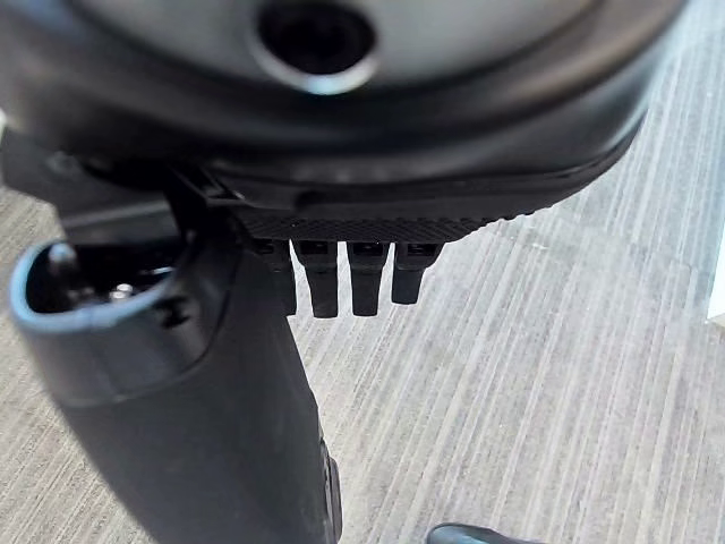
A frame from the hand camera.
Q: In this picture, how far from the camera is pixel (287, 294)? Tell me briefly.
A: The depth of pixel (287, 294) is 131 millimeters.
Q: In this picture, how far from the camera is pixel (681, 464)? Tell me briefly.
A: The depth of pixel (681, 464) is 482 millimeters.
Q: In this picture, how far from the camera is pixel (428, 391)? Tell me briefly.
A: The depth of pixel (428, 391) is 555 millimeters.
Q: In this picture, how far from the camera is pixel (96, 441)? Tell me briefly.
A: The depth of pixel (96, 441) is 53 millimeters.
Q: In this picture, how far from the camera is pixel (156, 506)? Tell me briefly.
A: The depth of pixel (156, 506) is 65 millimeters.
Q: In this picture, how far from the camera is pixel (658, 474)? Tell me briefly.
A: The depth of pixel (658, 474) is 482 millimeters.
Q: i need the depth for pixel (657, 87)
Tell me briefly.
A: The camera depth at pixel (657, 87) is 661 millimeters.
